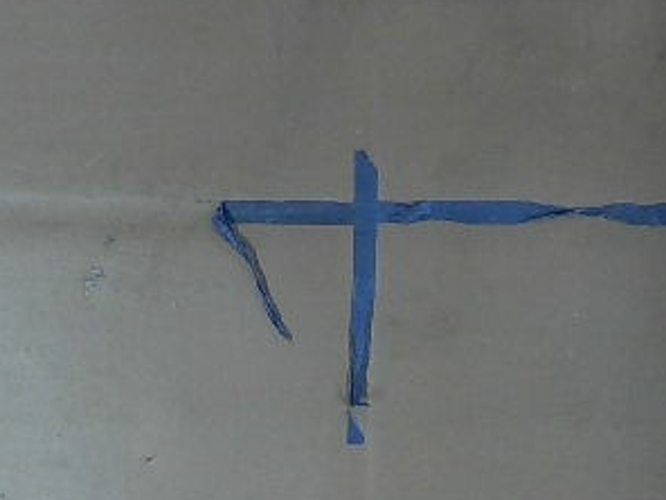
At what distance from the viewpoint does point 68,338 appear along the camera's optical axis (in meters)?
0.454

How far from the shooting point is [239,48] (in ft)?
1.493

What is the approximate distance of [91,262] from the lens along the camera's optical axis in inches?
17.87

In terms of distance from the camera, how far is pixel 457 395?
1.517 feet

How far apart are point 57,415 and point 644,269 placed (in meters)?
0.265

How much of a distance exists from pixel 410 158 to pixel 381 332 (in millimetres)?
76

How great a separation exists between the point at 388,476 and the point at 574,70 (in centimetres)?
19.2

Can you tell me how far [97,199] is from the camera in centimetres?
45.4

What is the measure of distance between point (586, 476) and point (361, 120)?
7.31 inches

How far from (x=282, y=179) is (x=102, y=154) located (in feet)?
0.258

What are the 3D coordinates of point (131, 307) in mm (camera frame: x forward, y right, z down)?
(455, -88, 25)

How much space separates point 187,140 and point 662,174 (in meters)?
0.205

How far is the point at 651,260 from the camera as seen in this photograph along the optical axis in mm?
465

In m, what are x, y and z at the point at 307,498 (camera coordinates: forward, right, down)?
(0.460, -0.011, 0.111)

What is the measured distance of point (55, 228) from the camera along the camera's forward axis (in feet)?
1.486

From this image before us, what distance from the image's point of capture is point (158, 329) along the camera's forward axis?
1.496 ft

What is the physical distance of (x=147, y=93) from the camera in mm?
454

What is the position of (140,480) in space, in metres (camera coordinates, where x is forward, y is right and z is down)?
(0.457, -0.086, 0.103)
